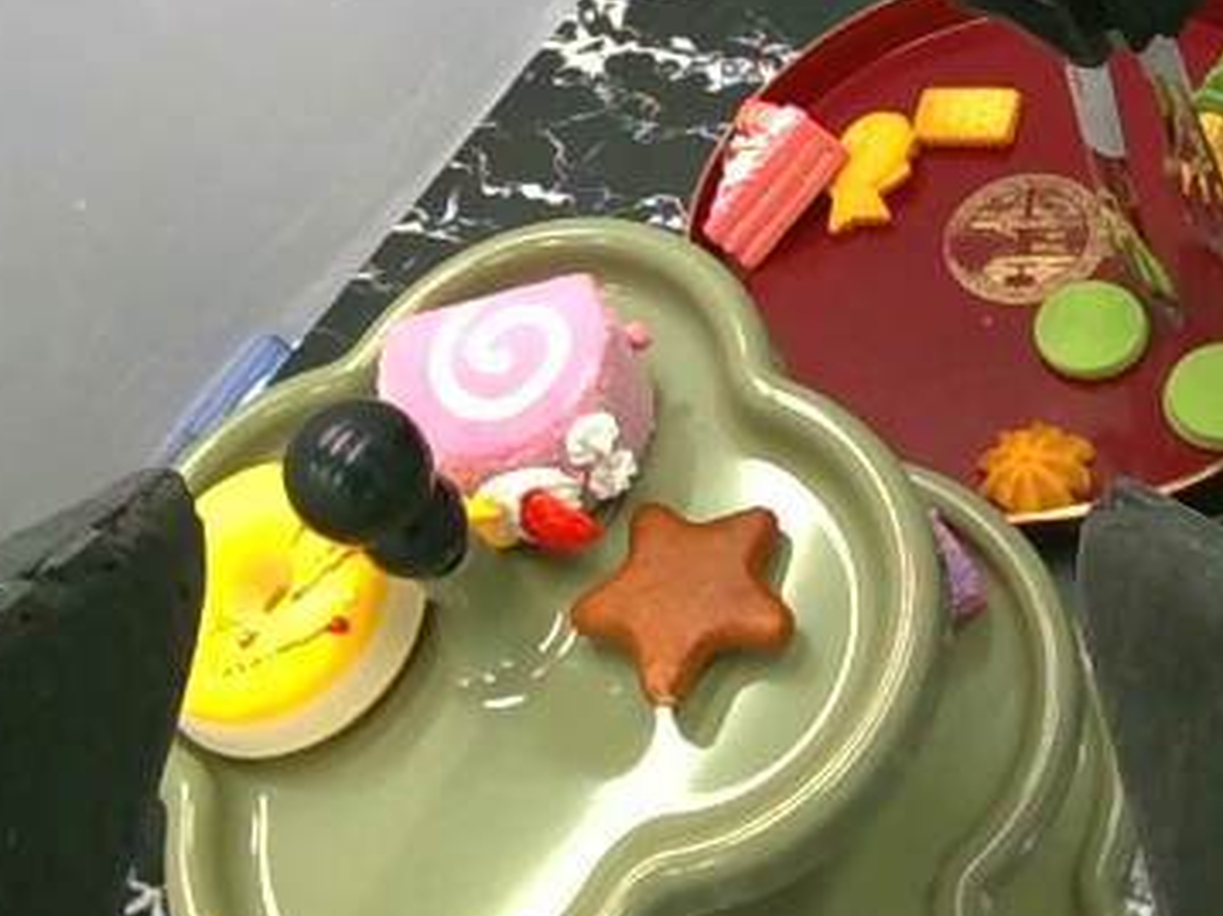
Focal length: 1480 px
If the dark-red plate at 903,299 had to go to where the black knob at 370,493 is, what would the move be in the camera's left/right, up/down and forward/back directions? left 16 cm / down 4 cm / back 37 cm
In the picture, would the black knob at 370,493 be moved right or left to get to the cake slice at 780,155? right
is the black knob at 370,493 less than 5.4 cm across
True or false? true
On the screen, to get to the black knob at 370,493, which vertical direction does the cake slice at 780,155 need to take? down
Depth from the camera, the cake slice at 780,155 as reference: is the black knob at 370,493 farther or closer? closer
